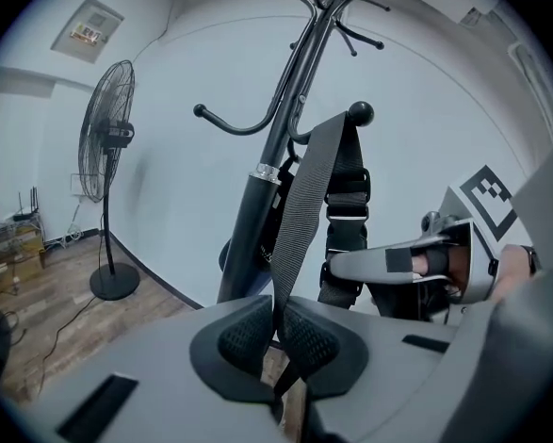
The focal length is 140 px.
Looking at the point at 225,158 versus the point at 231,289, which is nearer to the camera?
the point at 231,289

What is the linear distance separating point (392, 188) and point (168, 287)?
171.2cm

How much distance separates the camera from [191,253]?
2.759 ft

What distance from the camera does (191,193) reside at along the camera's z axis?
769 millimetres

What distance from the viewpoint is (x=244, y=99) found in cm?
63.4

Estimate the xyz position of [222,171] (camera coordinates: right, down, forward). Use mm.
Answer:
(-280, -266, 704)

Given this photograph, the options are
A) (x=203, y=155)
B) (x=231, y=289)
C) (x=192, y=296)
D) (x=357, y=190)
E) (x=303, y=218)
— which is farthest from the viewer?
(x=192, y=296)

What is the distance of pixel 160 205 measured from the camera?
0.845 m

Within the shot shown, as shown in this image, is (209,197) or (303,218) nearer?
(303,218)

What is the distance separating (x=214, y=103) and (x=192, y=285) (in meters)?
1.212

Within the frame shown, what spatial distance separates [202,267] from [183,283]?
0.971 feet

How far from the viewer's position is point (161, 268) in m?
0.969

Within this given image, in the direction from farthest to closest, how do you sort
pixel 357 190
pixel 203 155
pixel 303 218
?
1. pixel 203 155
2. pixel 357 190
3. pixel 303 218

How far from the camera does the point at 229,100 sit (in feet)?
2.127

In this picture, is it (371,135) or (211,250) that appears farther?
(211,250)

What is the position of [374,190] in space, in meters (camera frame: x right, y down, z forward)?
(0.457, -0.145, 0.589)

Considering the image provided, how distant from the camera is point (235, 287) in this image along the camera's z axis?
0.731 ft

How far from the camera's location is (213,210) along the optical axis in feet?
2.475

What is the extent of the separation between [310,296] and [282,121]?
30.56 inches

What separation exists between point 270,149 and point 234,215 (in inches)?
22.87

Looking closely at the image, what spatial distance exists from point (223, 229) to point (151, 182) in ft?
2.376

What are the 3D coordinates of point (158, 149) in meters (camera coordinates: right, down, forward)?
(-0.835, -0.522, 0.786)

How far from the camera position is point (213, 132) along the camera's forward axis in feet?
2.254
